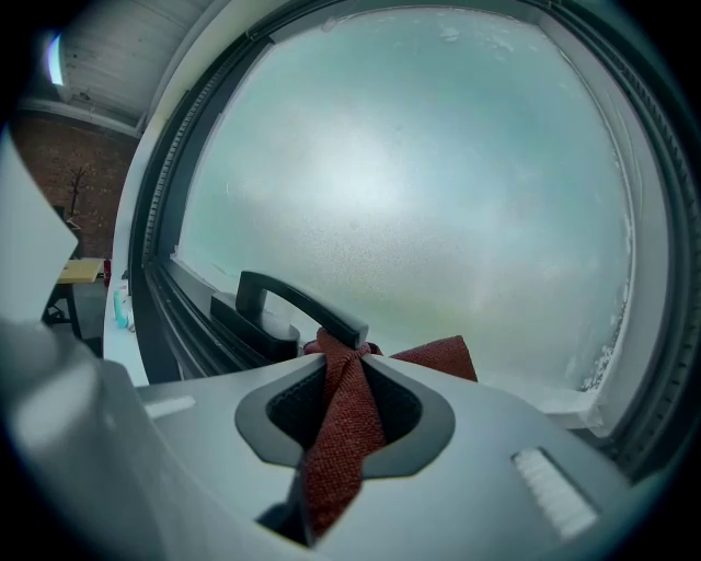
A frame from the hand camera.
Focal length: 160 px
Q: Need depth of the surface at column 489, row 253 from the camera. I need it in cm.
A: The surface at column 489, row 253 lies at roughly 9.8 cm from the camera.
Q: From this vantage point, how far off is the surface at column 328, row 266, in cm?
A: The surface at column 328, row 266 sits 14.2 cm from the camera.
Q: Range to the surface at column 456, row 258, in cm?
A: Measured from the camera, the surface at column 456, row 258 is 10.6 cm away.
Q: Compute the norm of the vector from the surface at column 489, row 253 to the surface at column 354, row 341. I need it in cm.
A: A straight line from the surface at column 489, row 253 to the surface at column 354, row 341 would be 11.1 cm long.
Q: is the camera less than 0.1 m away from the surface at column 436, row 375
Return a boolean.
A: true
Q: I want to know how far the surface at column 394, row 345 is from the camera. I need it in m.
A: The surface at column 394, row 345 lies at roughly 0.122 m from the camera.
